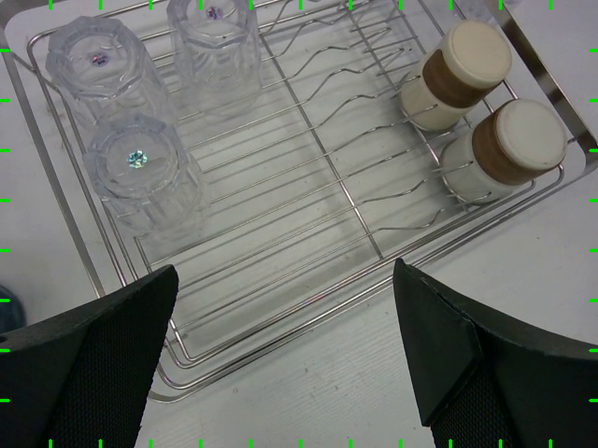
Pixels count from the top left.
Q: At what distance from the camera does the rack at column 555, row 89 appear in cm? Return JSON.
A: {"estimate_cm": 32.0}
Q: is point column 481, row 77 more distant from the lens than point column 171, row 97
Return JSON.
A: {"estimate": false}
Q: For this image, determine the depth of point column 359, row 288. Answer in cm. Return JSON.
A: {"estimate_cm": 35.9}
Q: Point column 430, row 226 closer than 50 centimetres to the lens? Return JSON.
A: {"estimate": true}
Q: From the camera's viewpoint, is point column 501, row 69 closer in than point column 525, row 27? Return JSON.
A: {"estimate": true}
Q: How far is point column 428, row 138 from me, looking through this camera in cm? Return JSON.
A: {"estimate_cm": 40.7}
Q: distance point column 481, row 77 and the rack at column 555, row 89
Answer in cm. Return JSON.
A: {"estimate_cm": 7.3}
